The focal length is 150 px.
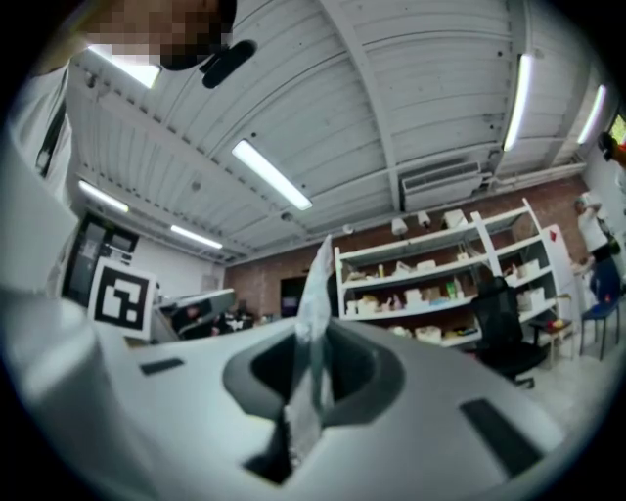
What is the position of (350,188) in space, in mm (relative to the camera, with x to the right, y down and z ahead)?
(542, -927, 2232)

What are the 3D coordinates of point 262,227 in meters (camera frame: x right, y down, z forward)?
(-1.236, -0.426, 3.217)

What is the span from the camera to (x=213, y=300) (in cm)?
17.1

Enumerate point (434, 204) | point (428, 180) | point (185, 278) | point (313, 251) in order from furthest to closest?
point (185, 278) > point (313, 251) > point (434, 204) > point (428, 180)

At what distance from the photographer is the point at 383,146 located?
1367 millimetres

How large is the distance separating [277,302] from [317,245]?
1.617 metres

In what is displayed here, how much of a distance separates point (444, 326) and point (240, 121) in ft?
11.722

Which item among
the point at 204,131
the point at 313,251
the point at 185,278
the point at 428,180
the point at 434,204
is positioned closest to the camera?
the point at 204,131

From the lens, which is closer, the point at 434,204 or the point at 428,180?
the point at 428,180

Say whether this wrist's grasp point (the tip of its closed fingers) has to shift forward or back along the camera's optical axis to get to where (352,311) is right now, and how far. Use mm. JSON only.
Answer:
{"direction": "forward", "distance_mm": 1683}

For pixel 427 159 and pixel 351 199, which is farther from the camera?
pixel 351 199

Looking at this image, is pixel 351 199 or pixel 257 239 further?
pixel 257 239

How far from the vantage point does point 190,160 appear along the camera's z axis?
1340 millimetres

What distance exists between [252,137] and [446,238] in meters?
2.709

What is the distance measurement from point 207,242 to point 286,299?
91.45 inches

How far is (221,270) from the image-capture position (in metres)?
4.913

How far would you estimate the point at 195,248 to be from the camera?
12.859 ft

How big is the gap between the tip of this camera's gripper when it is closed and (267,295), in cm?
372.5

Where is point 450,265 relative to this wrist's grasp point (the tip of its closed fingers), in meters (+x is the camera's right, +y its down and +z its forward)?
(1.531, 0.170, 1.221)

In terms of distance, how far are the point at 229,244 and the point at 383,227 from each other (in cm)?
377.3

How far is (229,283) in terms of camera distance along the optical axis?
14.763 ft

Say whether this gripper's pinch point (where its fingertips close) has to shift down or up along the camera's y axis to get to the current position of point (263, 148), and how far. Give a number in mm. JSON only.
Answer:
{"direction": "up", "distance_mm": 1238}

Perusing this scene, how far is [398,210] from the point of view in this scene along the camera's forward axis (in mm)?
2438

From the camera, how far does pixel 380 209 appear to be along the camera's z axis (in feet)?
8.979

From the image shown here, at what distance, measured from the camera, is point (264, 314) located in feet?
10.714

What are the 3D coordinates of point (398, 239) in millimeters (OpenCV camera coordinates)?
(1418, -120, 2356)

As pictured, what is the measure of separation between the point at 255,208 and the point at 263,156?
1453mm
